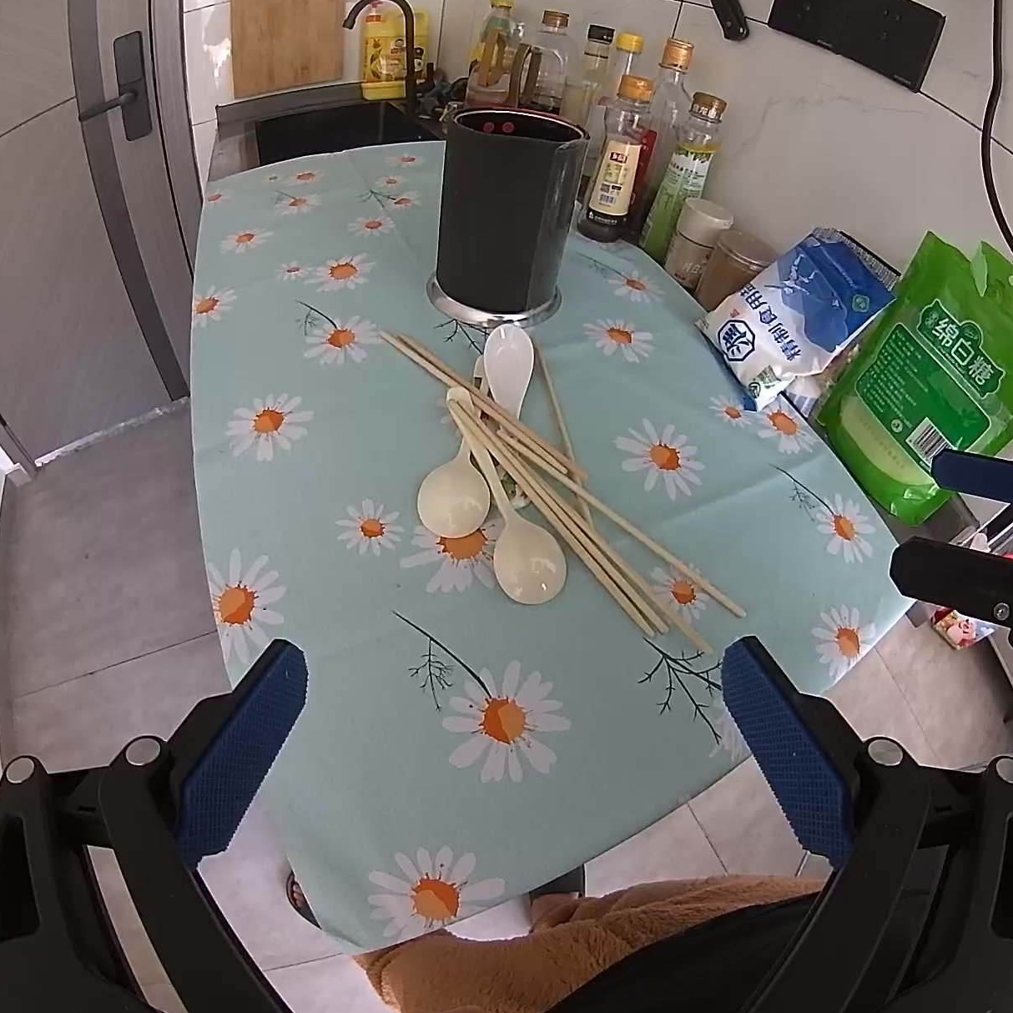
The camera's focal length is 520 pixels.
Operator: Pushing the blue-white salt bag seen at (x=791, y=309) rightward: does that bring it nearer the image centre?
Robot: no
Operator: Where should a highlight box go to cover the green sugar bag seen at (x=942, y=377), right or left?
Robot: right
